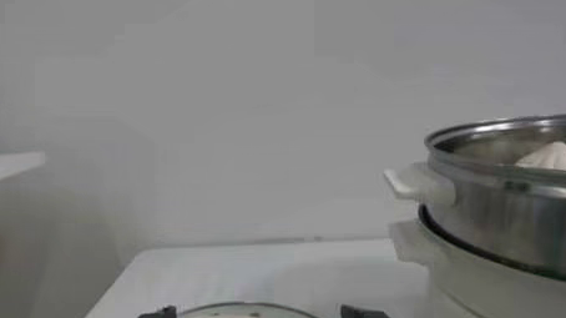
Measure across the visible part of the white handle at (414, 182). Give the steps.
Physical size ~ 6.0 cm
Edges: (385, 180), (453, 185)
Size in pixels = sqrt((453 - 385)**2 + (185 - 180)**2) = 68 px
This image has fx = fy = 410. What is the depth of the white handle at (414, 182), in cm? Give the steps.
Distance = focal length * physical size / size in pixels = 410 * 6.0 / 68 = 36.2 cm
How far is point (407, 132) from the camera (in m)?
0.670
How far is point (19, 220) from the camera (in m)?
0.814
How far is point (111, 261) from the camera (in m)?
0.816
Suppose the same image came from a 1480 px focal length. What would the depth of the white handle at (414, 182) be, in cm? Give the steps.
Distance = focal length * physical size / size in pixels = 1480 * 6.0 / 68 = 130.6 cm
